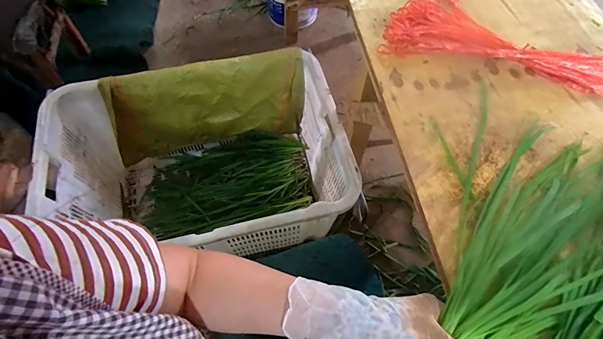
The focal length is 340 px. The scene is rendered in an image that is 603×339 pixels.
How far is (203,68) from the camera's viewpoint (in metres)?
0.880

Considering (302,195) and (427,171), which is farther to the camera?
(302,195)

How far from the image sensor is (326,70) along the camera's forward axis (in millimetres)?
1330

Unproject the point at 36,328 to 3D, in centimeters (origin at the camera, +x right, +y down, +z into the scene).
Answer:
(-16.0, 9.6, 20.7)

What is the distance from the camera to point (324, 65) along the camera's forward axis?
4.432 ft

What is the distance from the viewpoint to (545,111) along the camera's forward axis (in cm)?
51.3

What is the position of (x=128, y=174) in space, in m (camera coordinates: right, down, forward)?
(-0.556, 0.015, 1.098)

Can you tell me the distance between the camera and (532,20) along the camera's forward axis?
61.4 cm

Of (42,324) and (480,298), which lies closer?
(42,324)

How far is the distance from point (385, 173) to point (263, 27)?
82.2 cm

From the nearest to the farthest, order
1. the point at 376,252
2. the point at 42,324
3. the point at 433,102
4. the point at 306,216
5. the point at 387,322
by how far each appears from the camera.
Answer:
the point at 42,324
the point at 387,322
the point at 433,102
the point at 306,216
the point at 376,252

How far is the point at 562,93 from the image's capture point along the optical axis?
0.525m

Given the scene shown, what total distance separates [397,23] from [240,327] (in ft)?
1.659

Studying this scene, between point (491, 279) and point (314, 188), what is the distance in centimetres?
71.9

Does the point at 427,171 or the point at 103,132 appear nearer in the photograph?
the point at 427,171

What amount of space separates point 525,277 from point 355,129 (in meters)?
0.543

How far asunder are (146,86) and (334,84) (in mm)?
660

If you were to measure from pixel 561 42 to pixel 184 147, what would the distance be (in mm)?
995

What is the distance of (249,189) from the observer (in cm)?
104.4

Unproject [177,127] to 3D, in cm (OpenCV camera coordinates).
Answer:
(-37.5, -12.8, 103.5)

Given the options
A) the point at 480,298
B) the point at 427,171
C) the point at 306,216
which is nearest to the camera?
the point at 480,298

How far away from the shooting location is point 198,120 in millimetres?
1032

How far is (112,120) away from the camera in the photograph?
953 mm
